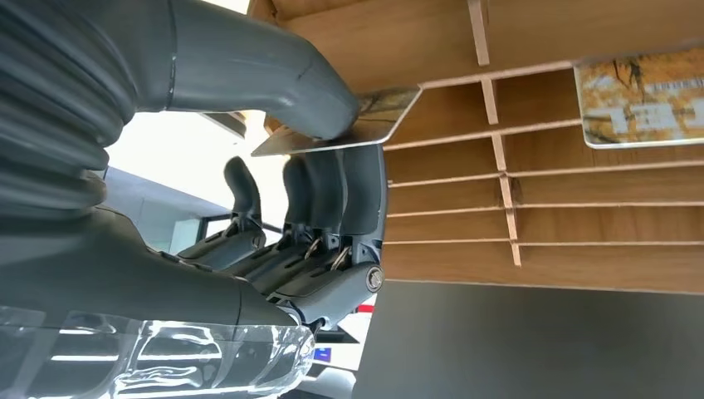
Which one is more distant from the lens: pixel (x=542, y=226) or pixel (x=491, y=372)? Return JSON.
Answer: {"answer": "pixel (x=491, y=372)"}
How far away does pixel (x=540, y=215) sit from the point where this was shot? I need it in inches. Return JSON.
Answer: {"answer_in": 7.3}
Relative to the camera, is pixel (x=499, y=67) nearer than pixel (x=455, y=178)? Return JSON.
Answer: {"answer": true}
